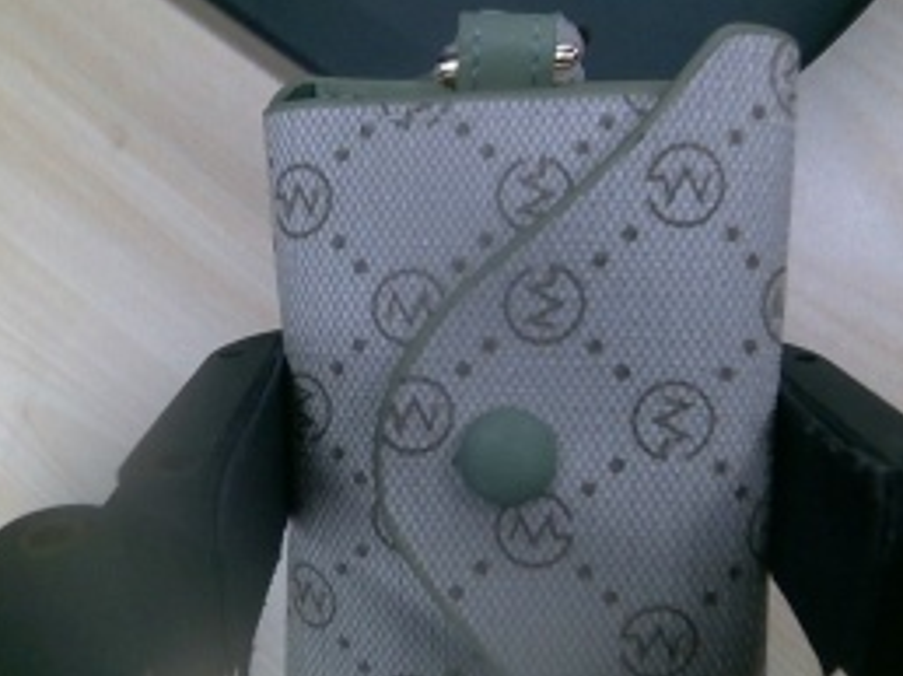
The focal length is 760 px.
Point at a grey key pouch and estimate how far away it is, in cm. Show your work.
Pixel: (523, 446)
Edge pixels: (295, 387), (775, 387)
Apparent span = 775 − 295 = 480 px
Actual span ≈ 5.1 cm
Distance from the camera = focal length × actual span / apparent span = 760 × 5.1 / 480 = 8.1 cm
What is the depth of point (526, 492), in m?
0.08
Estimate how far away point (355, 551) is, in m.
0.08
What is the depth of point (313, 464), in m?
0.09
